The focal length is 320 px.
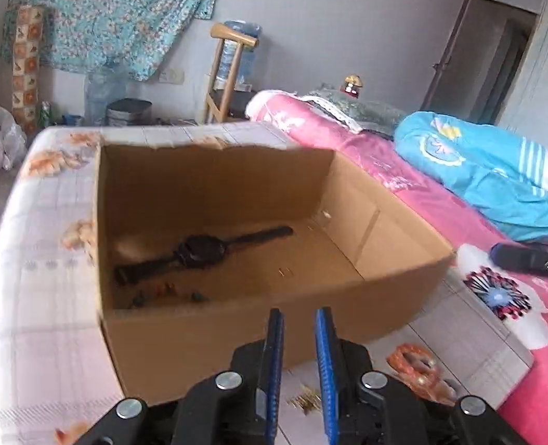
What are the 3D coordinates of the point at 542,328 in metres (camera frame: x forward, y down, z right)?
(0.339, 0.156, 0.407)

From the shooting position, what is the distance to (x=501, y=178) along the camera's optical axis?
65.3 centimetres

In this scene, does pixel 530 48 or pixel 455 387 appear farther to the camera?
pixel 530 48

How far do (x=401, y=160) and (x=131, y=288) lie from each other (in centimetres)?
76.9

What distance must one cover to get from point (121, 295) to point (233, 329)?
6.28 inches

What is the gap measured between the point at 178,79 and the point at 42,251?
1.956 metres

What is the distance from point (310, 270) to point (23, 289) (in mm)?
329

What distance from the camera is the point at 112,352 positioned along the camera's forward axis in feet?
0.492

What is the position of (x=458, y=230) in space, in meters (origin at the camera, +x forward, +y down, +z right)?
(0.527, 0.010, 0.344)

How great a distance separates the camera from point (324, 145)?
2.475 ft

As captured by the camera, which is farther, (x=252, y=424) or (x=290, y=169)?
(x=290, y=169)

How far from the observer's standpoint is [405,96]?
2.552 m

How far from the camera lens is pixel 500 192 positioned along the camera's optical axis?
646mm

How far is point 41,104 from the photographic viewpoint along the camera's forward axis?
1514 millimetres

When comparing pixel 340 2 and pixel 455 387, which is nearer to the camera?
pixel 455 387

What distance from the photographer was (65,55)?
1482 millimetres

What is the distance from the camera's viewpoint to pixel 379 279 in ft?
0.718

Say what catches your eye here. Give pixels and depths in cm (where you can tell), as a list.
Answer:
- bed [35,258]: 28.0 cm
- black watch [201,252]: 34.4 cm
- beaded bracelet [162,294]
- cardboard box [212,351]: 18.4 cm
